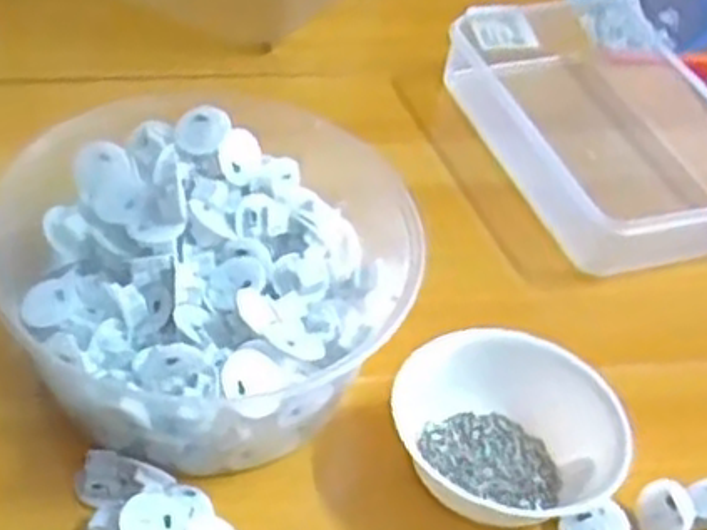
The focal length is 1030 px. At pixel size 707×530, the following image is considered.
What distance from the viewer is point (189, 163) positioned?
0.60 m

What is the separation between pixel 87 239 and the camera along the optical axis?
0.57 m

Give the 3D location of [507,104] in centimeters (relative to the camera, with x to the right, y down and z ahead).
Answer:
(9.6, -10.3, 71.5)

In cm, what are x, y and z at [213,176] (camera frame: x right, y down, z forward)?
(-8.3, -5.1, 60.1)

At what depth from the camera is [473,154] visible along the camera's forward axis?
752 millimetres

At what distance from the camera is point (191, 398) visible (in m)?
0.48

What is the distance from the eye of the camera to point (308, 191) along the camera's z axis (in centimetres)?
60.2

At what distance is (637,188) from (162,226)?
34.4cm

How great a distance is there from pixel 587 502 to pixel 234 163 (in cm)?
26.6

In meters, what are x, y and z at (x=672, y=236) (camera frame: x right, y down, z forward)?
(0.193, -0.015, 0.686)

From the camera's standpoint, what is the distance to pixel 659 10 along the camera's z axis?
53.01 inches

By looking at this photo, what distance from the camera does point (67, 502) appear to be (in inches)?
20.56

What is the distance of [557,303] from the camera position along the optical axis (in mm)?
686

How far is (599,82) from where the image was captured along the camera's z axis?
2.687 ft

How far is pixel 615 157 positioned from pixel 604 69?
9.7 centimetres

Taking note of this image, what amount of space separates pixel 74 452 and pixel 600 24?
3.363 feet
